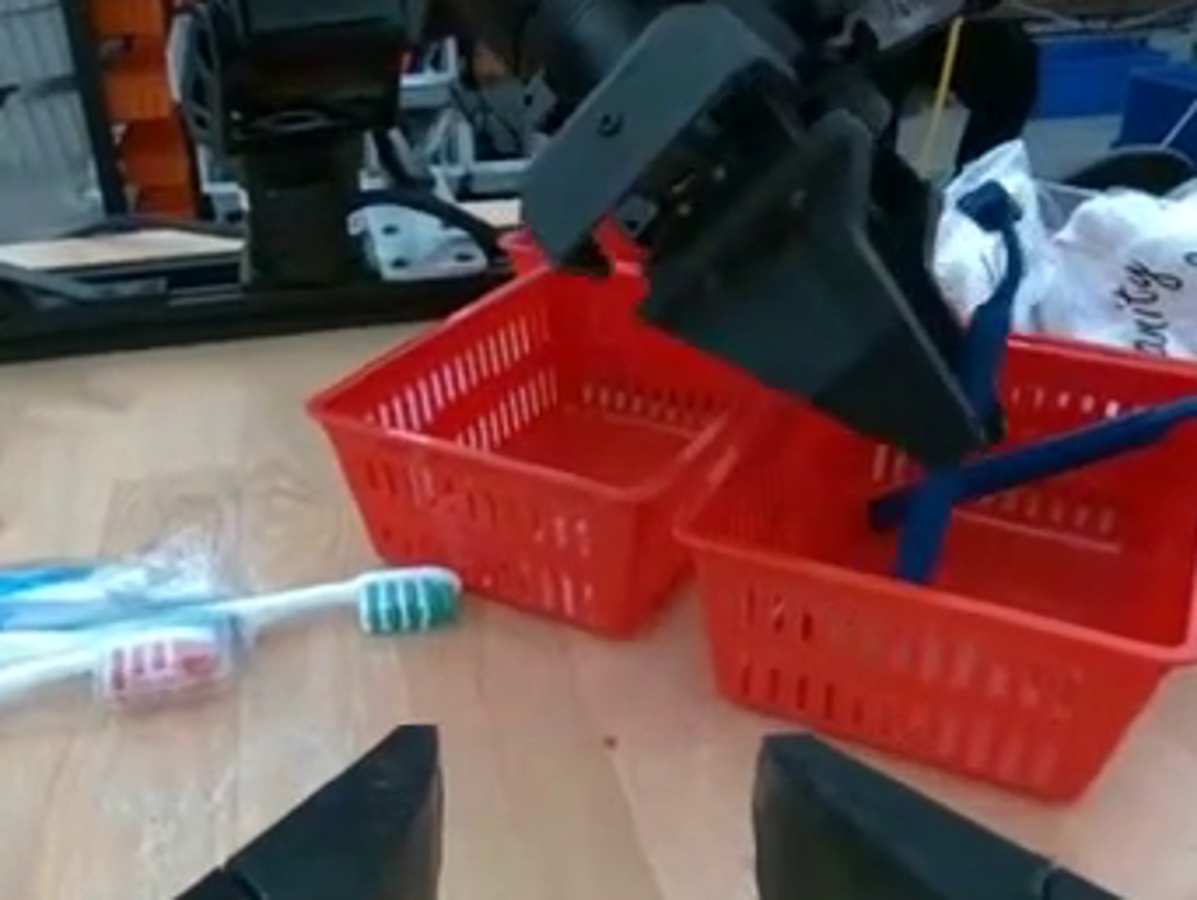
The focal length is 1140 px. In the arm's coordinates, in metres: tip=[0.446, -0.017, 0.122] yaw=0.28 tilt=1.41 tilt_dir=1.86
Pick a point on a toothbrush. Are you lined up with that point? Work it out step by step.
Toothbrush: pixel (145, 663)
Going straight down, the gripper lands: below the picture
Gap right in the picture ≈ -0.109 m
Gap up in the picture ≈ 0.170 m
Picture right, in the arm's axes = (cos(yaw), sin(yaw)) = (cos(0.28), sin(0.28)) = (0.961, 0.276)
Picture up, in the arm's axes = (-sin(yaw), cos(yaw)) = (-0.276, 0.961)
Move = gap right × picture right + gap up × picture up = -0.109 × (0.961, 0.276) + 0.170 × (-0.276, 0.961) = (-0.152, 0.133) m
Target = tip + move = (0.446, -0.017) + (-0.152, 0.133) = (0.294, 0.116) m
Distance to move = √((-0.152)² + 0.133²) = 0.202 m
Lined up (within 0.02 m)? 0.202 ≥ 0.02, so no
